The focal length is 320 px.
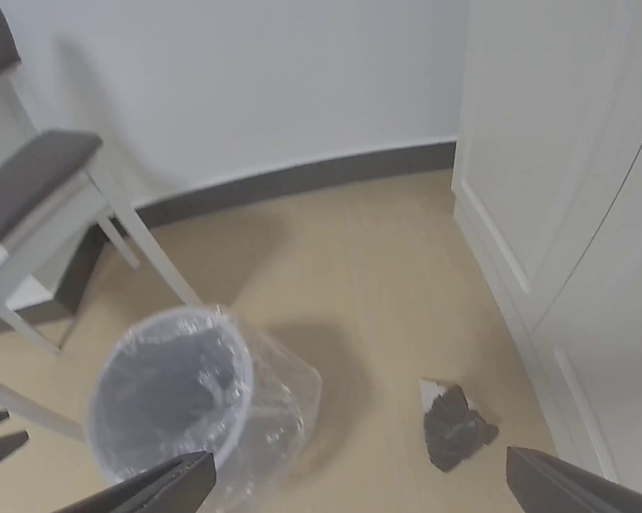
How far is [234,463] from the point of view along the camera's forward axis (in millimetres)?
262

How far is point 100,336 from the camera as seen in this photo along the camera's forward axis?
0.72 metres

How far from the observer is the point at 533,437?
1.293 ft

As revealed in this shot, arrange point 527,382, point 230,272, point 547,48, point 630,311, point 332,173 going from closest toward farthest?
point 630,311 → point 547,48 → point 527,382 → point 230,272 → point 332,173

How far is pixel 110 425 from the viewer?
31.5 centimetres

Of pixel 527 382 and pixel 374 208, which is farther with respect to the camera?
pixel 374 208

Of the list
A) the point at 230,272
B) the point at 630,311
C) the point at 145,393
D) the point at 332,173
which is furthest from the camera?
the point at 332,173

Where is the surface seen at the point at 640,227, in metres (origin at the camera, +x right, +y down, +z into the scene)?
(0.283, -0.037, 0.203)

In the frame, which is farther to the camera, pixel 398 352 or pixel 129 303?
pixel 129 303

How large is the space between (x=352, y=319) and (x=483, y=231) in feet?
1.01

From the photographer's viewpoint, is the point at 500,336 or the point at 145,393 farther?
the point at 500,336

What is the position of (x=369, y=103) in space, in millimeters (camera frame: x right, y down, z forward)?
(115, -383, 758)

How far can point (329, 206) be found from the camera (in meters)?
0.87

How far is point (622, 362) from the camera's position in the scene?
0.23 meters

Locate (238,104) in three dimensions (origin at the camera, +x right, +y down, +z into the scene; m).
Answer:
(-0.202, -0.368, 0.736)

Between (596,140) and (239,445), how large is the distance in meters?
0.47

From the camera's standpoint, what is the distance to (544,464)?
2.39 inches

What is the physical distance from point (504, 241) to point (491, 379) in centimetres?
24.3

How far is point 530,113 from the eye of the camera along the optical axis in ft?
1.14

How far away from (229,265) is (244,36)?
20.75 inches

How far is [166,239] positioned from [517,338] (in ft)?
3.08

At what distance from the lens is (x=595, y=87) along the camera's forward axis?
22.7 cm

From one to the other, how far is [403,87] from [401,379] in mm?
670
